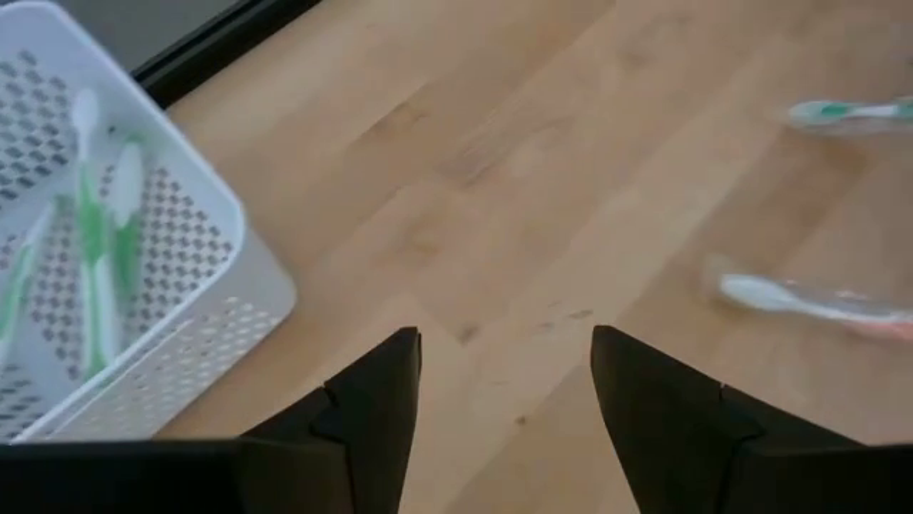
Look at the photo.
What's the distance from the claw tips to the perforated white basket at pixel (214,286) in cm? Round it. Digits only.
12
